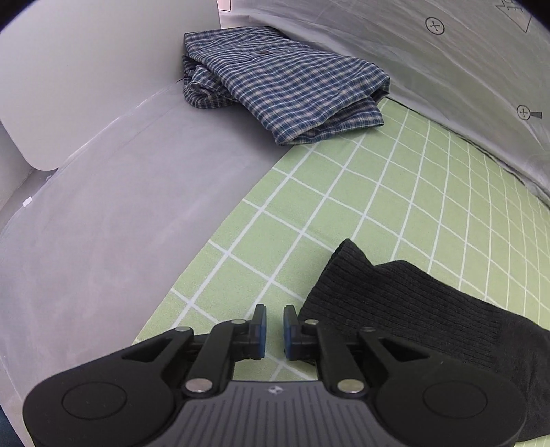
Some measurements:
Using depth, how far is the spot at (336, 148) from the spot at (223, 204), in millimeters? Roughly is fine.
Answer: about 136mm
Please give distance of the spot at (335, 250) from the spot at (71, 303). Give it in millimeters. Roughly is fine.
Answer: about 233mm
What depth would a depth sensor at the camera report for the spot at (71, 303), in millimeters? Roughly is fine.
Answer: about 170mm
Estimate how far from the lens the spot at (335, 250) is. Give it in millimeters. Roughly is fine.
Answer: about 201mm
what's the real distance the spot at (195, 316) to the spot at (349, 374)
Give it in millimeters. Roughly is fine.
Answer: about 133mm
